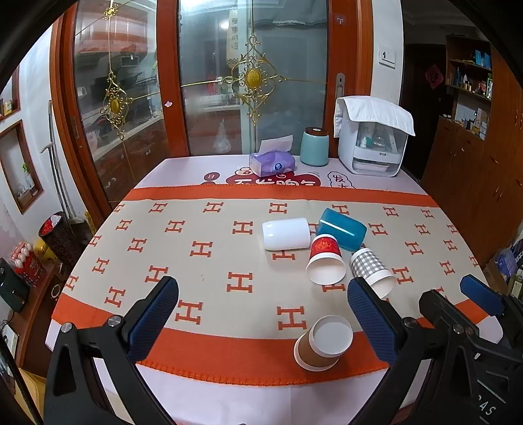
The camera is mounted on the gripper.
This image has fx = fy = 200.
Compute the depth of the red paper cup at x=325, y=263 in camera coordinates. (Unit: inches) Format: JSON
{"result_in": 12.9}

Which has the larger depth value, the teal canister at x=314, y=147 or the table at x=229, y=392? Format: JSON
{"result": "teal canister"}

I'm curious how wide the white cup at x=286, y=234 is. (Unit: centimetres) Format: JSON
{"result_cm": 6.0}

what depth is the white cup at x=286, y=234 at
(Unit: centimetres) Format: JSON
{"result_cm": 38.6}

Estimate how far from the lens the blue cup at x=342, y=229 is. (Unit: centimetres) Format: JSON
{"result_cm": 39.1}

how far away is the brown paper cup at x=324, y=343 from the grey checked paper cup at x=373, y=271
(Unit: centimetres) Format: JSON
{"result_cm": 16.0}

